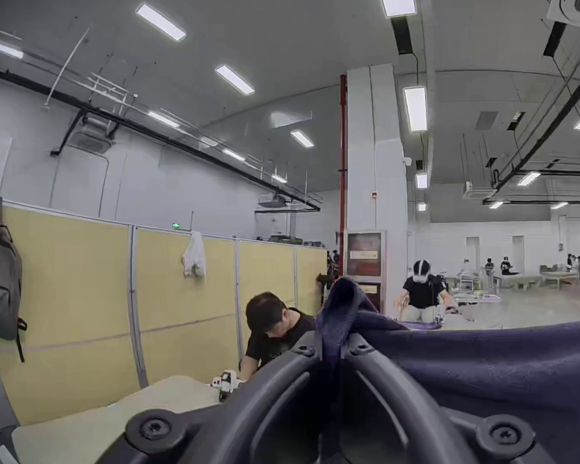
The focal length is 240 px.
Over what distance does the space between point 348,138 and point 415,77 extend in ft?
7.724

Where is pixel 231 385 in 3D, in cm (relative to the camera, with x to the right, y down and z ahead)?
(-32.6, 77.4, 107.8)

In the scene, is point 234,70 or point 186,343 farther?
point 234,70

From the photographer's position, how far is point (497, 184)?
223.14 inches

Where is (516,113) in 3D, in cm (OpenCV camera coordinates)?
(612.1, -340.3, 419.4)

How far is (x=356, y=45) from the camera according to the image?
12.293ft

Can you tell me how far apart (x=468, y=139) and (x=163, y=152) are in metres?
10.726

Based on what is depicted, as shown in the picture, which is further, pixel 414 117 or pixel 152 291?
pixel 414 117

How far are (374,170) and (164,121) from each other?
6131mm

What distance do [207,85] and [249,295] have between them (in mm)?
5506

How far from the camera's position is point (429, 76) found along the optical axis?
301.1 cm

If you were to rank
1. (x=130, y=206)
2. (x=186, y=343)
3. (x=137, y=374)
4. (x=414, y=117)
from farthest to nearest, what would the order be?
1. (x=130, y=206)
2. (x=414, y=117)
3. (x=186, y=343)
4. (x=137, y=374)

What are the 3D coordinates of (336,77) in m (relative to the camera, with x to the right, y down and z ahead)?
(0.932, -3.550, 4.796)

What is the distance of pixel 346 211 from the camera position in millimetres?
4294

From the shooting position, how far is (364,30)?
10.930 feet

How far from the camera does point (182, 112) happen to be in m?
6.397

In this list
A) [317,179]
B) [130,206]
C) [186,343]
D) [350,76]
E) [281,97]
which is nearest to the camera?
[186,343]

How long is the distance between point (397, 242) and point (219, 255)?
297.9 centimetres

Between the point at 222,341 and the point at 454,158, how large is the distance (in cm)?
937.4

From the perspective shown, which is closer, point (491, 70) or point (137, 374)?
point (137, 374)

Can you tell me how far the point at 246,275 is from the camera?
2273 millimetres

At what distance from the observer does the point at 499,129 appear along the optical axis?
5.151 meters

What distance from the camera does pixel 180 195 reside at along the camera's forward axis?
855.8cm
